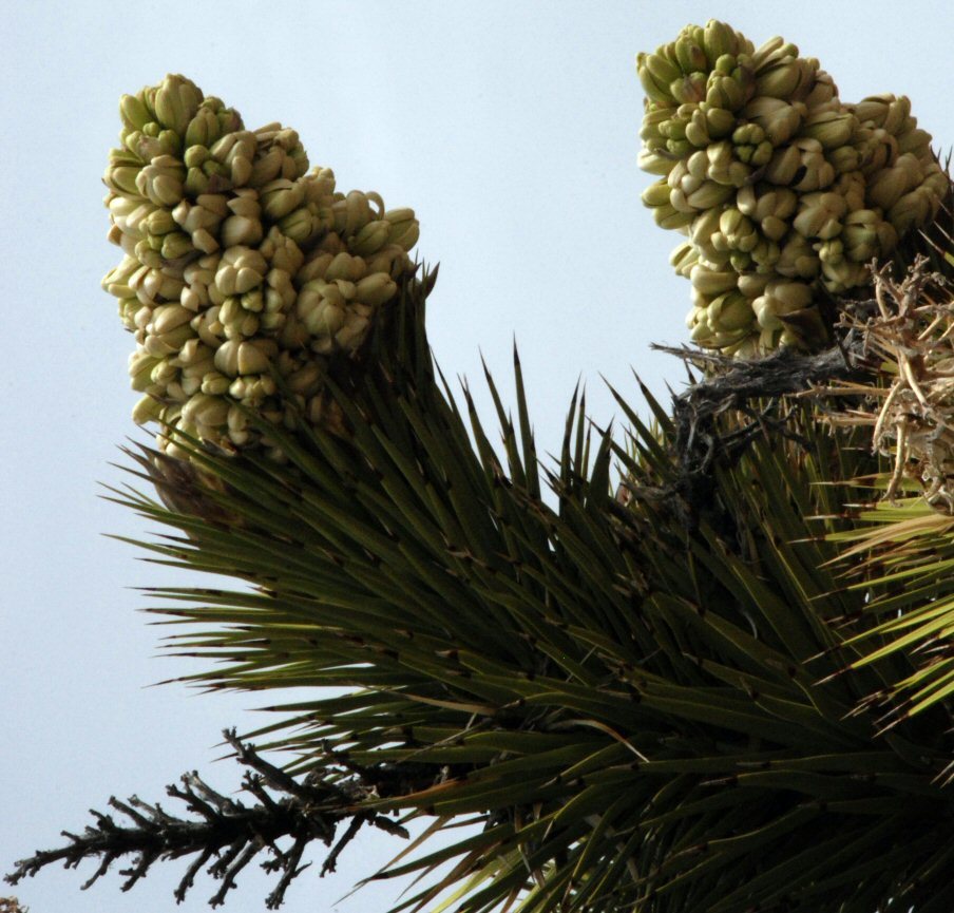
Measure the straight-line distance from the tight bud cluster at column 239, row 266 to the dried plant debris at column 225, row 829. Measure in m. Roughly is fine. 0.4 m
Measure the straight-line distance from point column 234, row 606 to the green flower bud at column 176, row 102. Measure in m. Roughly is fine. 0.4 m
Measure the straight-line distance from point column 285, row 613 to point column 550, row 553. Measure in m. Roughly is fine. 0.2 m
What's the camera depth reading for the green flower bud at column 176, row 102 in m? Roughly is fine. 1.6 m
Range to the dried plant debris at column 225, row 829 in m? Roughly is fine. 1.5 m
